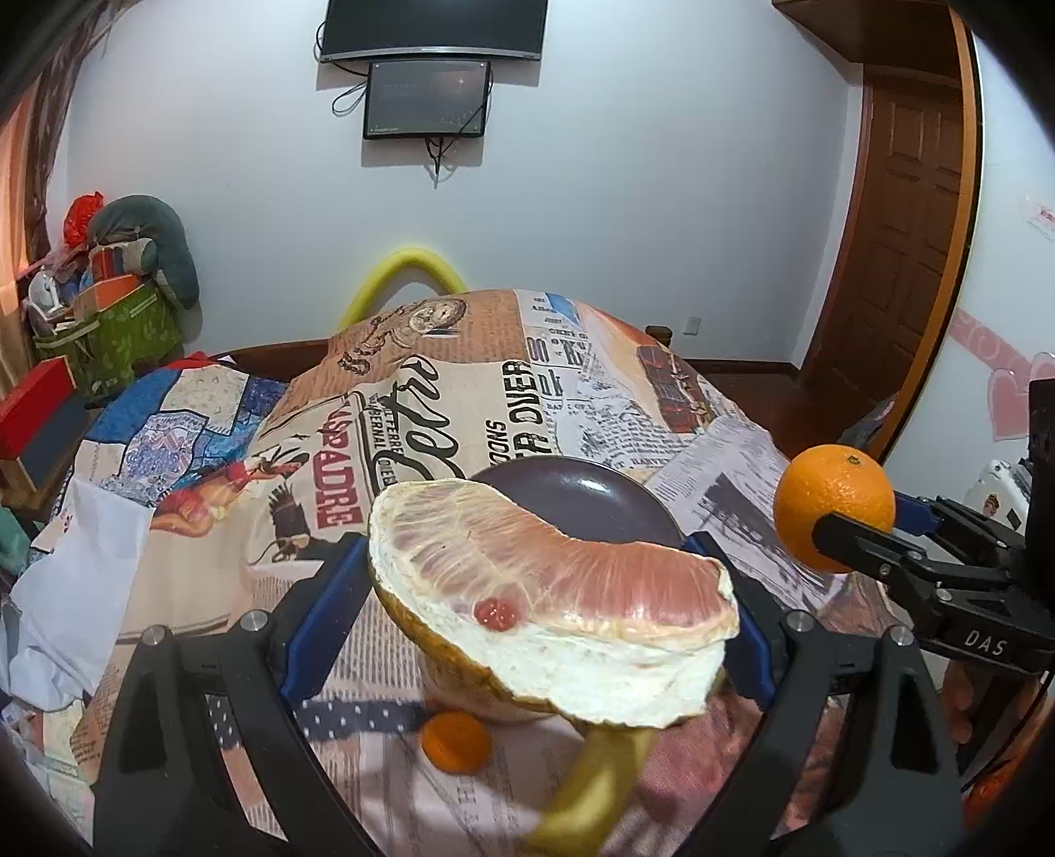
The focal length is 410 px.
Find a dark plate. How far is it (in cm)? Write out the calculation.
Position in the image: (595, 504)
Edges: (478, 473), (676, 523)
Span in the image = sqrt((676 - 478)^2 + (523 - 473)^2) = 204 px
Actual span ≈ 17.4 cm
Distance from the camera = focal length * actual span / span in the image = 410 * 17.4 / 204 = 35.0 cm
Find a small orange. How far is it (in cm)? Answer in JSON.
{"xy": [455, 742], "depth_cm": 15.6}
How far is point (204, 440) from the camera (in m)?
0.61
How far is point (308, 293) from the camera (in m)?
1.29
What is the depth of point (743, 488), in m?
0.40
